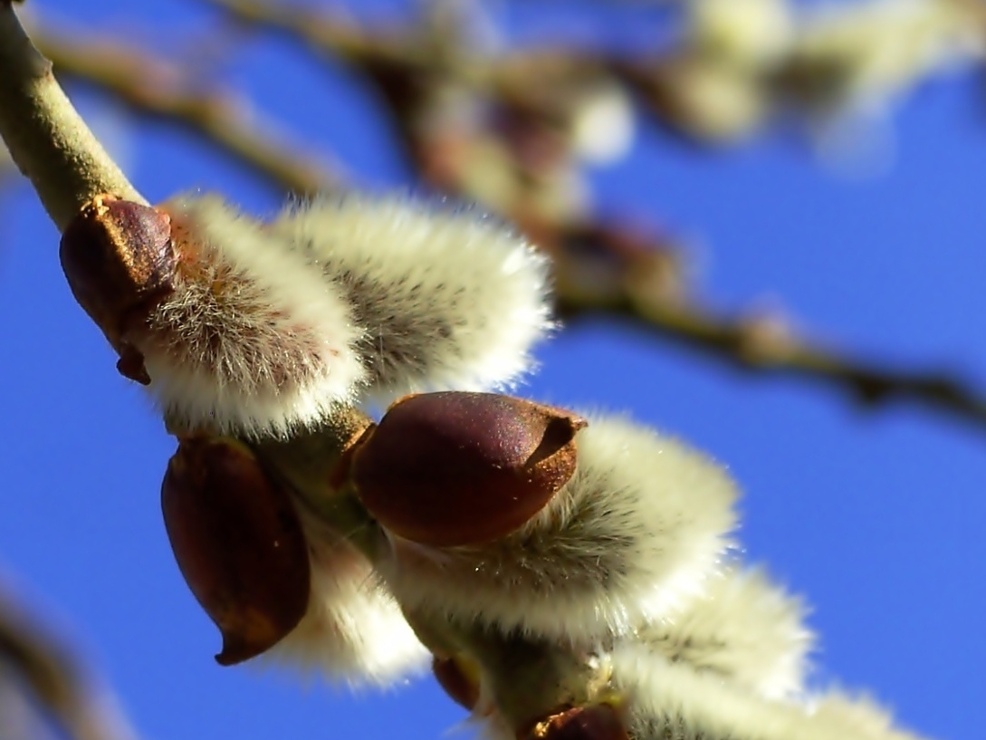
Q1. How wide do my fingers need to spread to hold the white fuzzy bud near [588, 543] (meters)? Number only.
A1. 0.009

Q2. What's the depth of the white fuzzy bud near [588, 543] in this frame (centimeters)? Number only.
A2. 9.3

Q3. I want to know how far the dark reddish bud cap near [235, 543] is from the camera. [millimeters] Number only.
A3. 93

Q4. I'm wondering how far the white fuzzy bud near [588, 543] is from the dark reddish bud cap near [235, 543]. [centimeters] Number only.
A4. 1.5

